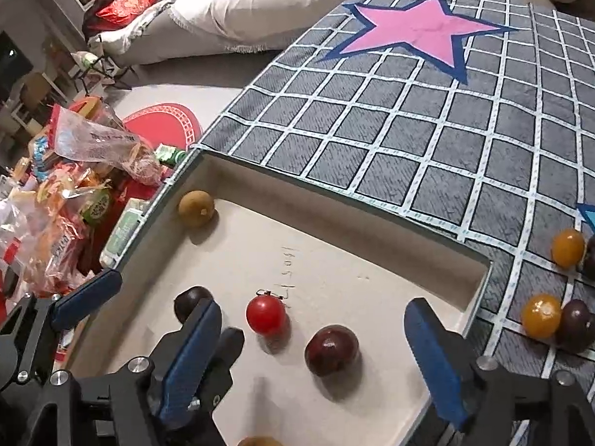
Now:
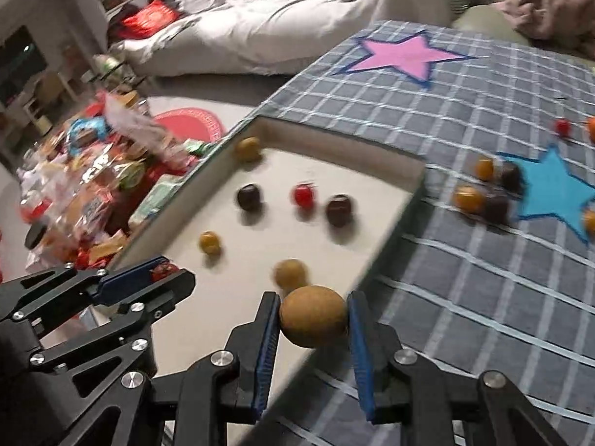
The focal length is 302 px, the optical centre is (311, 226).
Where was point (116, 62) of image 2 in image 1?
[95, 56]
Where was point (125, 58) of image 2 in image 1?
[104, 51]
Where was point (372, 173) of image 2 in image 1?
[388, 262]
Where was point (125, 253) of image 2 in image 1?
[67, 373]
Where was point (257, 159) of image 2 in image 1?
[210, 221]
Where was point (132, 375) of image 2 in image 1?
on the gripper
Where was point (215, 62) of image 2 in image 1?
[195, 44]
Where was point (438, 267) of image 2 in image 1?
hidden
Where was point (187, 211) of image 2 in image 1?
[126, 309]
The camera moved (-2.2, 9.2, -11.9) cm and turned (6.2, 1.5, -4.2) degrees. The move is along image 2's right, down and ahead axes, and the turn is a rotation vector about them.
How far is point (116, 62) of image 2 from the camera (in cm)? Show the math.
In image 1: (95, 56)
Lens distortion: too large to triangulate
Depth: about 181.0 cm
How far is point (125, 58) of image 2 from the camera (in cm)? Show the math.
In image 1: (104, 51)
Lens distortion: too large to triangulate
Depth: about 188.3 cm
